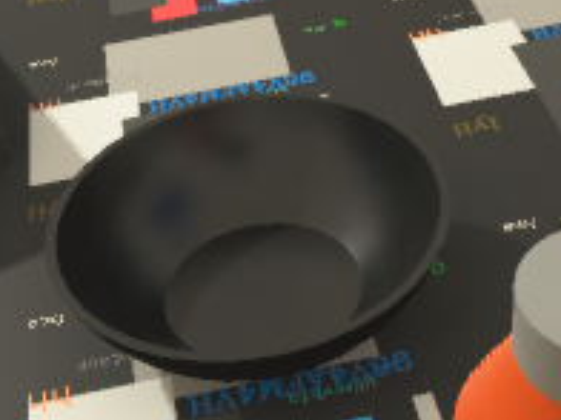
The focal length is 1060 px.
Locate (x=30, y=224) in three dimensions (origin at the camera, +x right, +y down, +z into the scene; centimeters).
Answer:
(-8.7, 0.6, 37.4)

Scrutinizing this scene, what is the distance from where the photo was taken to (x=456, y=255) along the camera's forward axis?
335 millimetres

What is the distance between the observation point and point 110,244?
331mm

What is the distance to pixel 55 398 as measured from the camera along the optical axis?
310mm

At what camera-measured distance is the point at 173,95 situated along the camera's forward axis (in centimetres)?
42.5

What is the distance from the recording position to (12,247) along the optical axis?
1.199 feet

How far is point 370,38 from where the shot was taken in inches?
17.28

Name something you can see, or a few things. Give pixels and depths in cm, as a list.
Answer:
- bowl (250, 235): 34.9 cm

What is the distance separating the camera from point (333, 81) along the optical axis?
0.419 meters

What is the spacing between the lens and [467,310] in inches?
12.45
